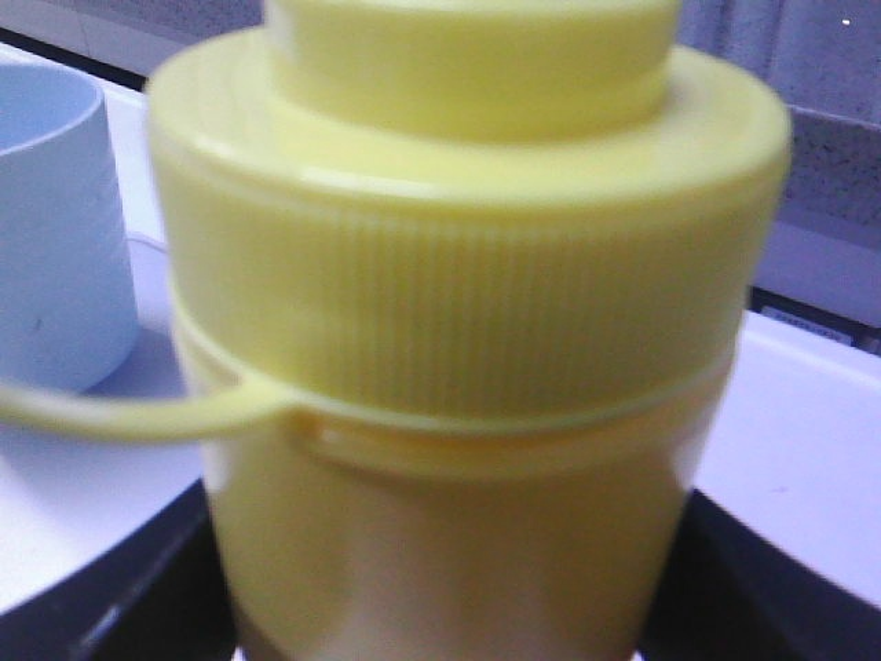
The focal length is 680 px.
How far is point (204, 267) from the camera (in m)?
0.065
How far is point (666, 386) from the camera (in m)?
0.080
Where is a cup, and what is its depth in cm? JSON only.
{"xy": [69, 317], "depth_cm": 19.1}
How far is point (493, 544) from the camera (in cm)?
6.5
